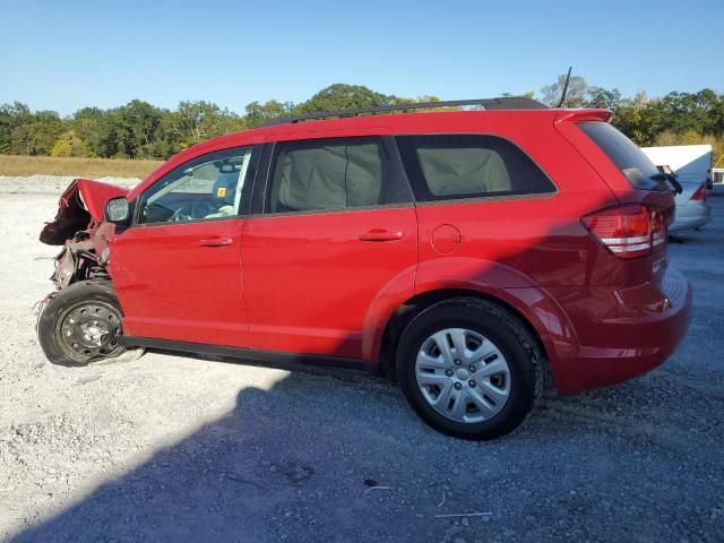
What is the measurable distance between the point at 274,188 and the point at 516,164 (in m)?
1.58

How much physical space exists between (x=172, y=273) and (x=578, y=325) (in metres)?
2.76

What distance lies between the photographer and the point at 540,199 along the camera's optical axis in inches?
117

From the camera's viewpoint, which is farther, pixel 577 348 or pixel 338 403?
pixel 338 403

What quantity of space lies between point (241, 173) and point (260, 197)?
27 centimetres

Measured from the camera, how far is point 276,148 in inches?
146

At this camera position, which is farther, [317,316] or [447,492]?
[317,316]

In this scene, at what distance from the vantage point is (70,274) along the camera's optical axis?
4.87 meters

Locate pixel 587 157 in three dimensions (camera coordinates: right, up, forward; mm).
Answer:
(1228, 619, 2969)

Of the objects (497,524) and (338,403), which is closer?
(497,524)

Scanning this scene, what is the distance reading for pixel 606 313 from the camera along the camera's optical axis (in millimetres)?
2855

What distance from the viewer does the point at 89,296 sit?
4551 millimetres

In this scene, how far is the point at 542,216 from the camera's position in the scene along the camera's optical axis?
9.59 feet

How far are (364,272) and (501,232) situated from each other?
841 millimetres

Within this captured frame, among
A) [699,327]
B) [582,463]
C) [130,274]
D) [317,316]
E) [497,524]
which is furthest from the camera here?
[699,327]

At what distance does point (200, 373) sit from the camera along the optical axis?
4363 mm

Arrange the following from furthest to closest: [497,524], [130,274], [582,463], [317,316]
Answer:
[130,274] > [317,316] > [582,463] > [497,524]

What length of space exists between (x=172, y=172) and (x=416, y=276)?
6.86 feet

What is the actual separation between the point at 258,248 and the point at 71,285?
6.79 ft

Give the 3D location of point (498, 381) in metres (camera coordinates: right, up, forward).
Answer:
(0.78, -0.63, 3.12)

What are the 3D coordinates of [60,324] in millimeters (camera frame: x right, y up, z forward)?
(-2514, -439, 4551)

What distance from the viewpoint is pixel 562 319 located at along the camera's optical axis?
2930 millimetres

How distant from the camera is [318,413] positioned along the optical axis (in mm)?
3623
